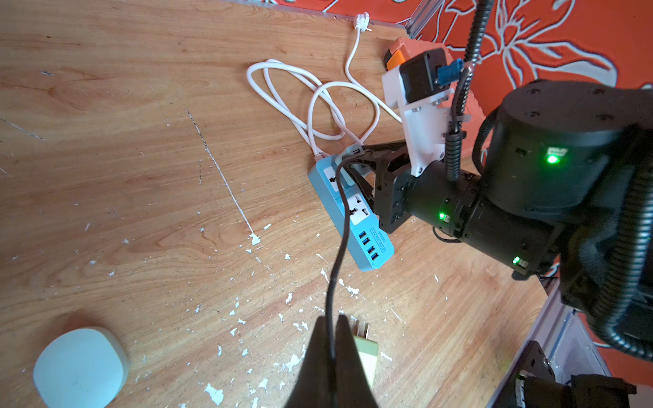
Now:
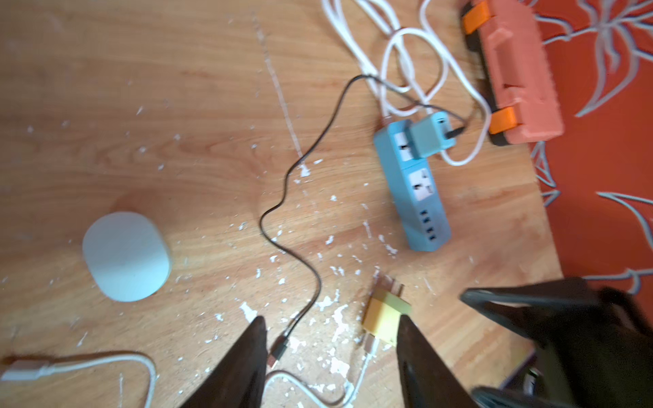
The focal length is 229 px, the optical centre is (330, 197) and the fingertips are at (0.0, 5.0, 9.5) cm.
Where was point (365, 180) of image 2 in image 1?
[316, 231]
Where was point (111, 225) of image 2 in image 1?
[62, 346]
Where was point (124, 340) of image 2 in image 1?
out of view
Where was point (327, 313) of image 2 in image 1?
[295, 372]
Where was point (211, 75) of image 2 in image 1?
[153, 176]
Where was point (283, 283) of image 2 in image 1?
[246, 354]
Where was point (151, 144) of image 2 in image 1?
[101, 254]
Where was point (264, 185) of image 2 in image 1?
[216, 263]
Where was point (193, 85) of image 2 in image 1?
[137, 190]
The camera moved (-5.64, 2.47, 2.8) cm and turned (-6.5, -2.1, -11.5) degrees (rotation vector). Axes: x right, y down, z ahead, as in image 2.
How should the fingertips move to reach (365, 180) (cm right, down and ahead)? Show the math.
Match in image 1: (316, 231)
Lens distortion: small
Without the rotation = (316, 231) rotated by (6.5, 2.1, 11.5) degrees = (321, 202)
Parallax in x = 321 - 365 = -44 px
Pixels from centre = 321 - 330 = -9 px
Depth = (focal length * move right - pixels from centre * move ahead) / parallax = (229 * (-5.64) - (-9) * 2.8) / (-44) = (-1291.56 - (-25.2)) / (-44) = -1266.36 / (-44) = 28.8 cm
Right of the camera = (x - centre x) * depth / focal length = (365 - 330) * 28.8 / 229 = 4.4 cm
Down from the camera = (y - centre y) * depth / focal length = (180 - 197) * 28.8 / 229 = -2.1 cm
Offset = (right, down, depth) - fingertips = (4.4, -2.1, 28.8) - (0.0, 5.0, 9.5) = (4.4, -7.1, 19.3) cm
Would closing now pinch that exact spot? no
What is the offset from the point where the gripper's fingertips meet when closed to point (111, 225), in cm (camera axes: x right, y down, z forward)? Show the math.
Match in image 1: (62, 346)
Lens distortion: small
Without the rotation = (62, 346) rotated by (6.5, 2.1, 11.5) degrees = (74, 257)
Parallax in x = 74 - 111 = -37 px
Pixels from centre = 74 - 330 = -256 px
Depth = (focal length * move right - pixels from centre * move ahead) / parallax = (229 * (-5.64) - (-256) * 2.8) / (-37) = (-1291.56 - (-716.8)) / (-37) = -574.76 / (-37) = 15.5 cm
Right of the camera = (x - centre x) * depth / focal length = (111 - 330) * 15.5 / 229 = -14.8 cm
Down from the camera = (y - centre y) * depth / focal length = (225 - 197) * 15.5 / 229 = 1.9 cm
Offset = (right, down, depth) - fingertips = (-14.8, 1.9, 15.5) - (0.0, 5.0, 9.5) = (-14.8, -3.1, 6.0) cm
Would closing now pinch that exact spot? no
